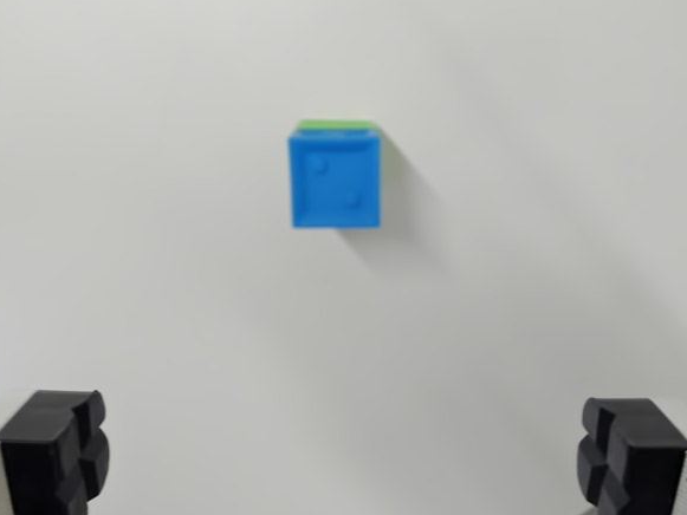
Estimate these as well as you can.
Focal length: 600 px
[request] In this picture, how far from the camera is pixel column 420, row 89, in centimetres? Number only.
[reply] 43.6
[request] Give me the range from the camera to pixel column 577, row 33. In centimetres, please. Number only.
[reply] 42.4
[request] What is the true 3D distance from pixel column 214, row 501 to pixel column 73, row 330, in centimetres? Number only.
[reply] 19.5
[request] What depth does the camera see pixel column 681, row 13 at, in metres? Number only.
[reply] 0.420
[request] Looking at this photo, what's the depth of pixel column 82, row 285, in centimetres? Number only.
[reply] 48.1
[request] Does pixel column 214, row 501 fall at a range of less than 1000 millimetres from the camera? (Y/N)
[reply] Y.
